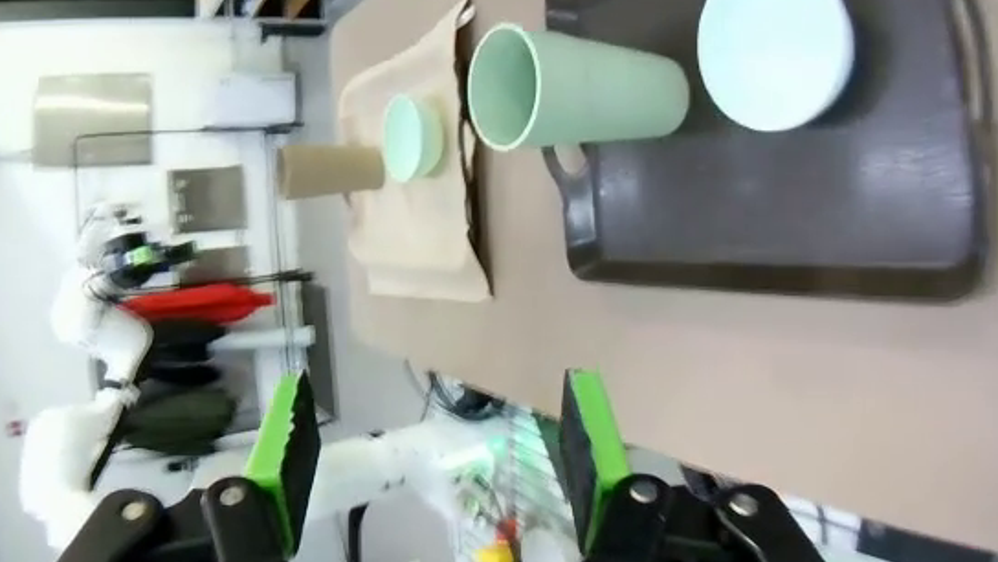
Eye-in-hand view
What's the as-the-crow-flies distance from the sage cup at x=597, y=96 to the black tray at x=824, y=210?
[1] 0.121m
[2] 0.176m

[2]

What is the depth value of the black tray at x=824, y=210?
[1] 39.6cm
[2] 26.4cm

[1]

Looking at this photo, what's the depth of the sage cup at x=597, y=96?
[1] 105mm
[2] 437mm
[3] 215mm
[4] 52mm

[2]

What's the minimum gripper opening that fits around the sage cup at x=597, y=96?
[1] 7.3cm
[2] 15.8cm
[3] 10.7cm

[1]

